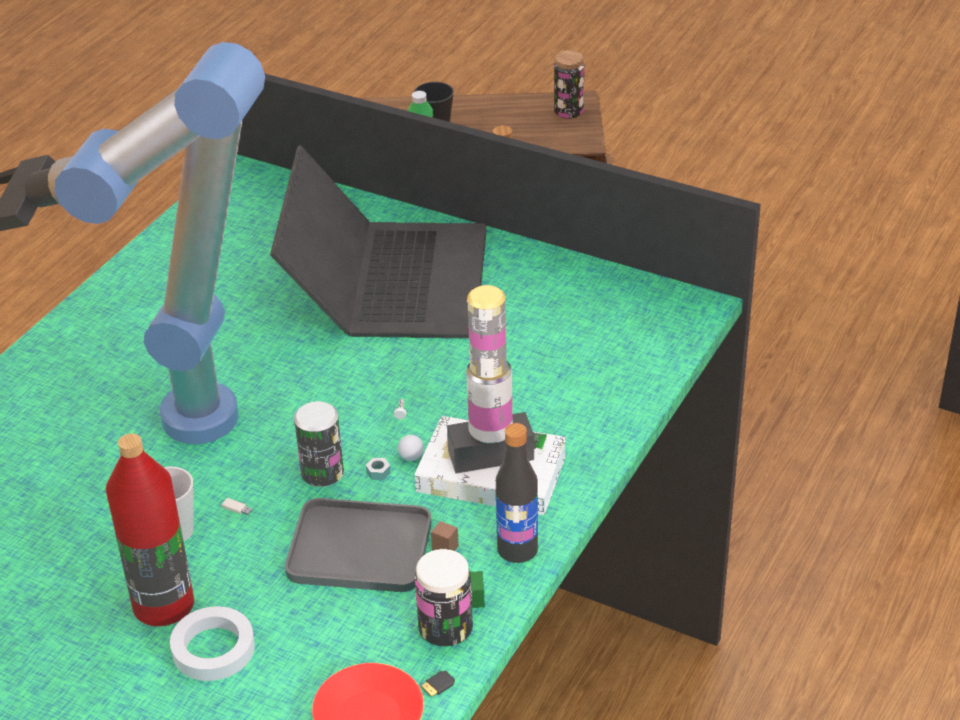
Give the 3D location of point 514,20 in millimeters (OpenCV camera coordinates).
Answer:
(110, -1086, 5579)

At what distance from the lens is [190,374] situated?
2674 millimetres

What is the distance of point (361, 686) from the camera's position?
234.3 centimetres

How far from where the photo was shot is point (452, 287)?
3.01 metres

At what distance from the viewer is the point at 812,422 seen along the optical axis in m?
4.06

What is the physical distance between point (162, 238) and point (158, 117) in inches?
32.77

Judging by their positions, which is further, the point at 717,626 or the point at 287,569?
the point at 717,626

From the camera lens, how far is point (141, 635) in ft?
7.98

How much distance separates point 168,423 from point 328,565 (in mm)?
391

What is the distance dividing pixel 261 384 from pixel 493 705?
3.147 ft

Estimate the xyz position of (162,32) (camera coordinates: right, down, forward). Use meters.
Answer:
(-1.016, -1.048, 5.579)

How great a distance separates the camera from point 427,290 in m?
3.01

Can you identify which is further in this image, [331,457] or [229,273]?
[229,273]

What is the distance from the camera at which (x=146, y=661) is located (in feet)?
7.86

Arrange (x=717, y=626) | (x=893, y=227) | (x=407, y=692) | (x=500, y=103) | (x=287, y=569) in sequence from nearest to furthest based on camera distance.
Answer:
(x=407, y=692) → (x=287, y=569) → (x=717, y=626) → (x=500, y=103) → (x=893, y=227)

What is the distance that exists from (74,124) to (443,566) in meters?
3.19

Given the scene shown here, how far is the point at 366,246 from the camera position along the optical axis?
3.11 metres
